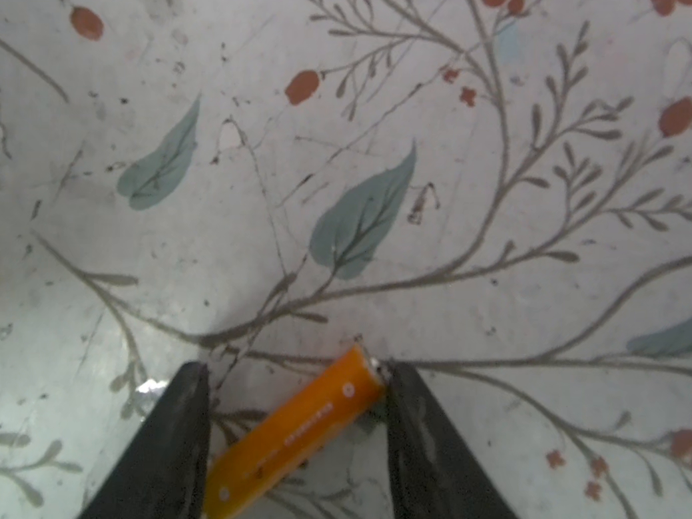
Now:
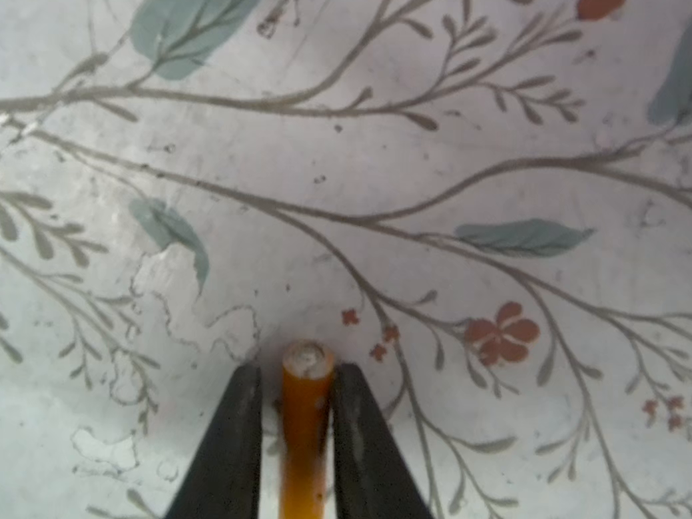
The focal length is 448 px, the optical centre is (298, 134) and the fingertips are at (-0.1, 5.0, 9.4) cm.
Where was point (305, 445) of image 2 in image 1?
out of view
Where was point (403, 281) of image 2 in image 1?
[593, 409]
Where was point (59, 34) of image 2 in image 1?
[256, 267]
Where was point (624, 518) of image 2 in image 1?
out of view
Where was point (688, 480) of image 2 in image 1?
out of view
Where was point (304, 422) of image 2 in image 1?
out of view
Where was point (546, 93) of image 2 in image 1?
[662, 203]
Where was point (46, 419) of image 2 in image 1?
out of view
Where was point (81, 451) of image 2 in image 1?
out of view
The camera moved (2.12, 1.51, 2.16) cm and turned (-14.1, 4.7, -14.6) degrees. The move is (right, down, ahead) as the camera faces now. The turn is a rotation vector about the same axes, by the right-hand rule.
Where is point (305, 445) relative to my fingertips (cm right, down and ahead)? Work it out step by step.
In image 1: out of view, so can't triangulate
Depth: about 9.2 cm
Right of the camera: about 0.1 cm
Down from the camera: about 6.0 cm
Offset = (right, down, depth) - fingertips = (0.1, 6.0, 9.2) - (-0.1, 5.0, 9.4) = (0.2, 1.0, -0.2) cm
Between the fingers? yes
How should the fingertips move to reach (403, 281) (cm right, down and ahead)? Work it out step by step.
In image 1: (593, 409)
Lens distortion: small, but non-square pixels can throw off triangulation
Depth: about 9.3 cm
Right of the camera: about 2.2 cm
Down from the camera: about 2.9 cm
Offset = (right, down, depth) - fingertips = (2.2, 2.9, 9.3) - (-0.1, 5.0, 9.4) = (2.3, -2.1, -0.1) cm
Between the fingers? no
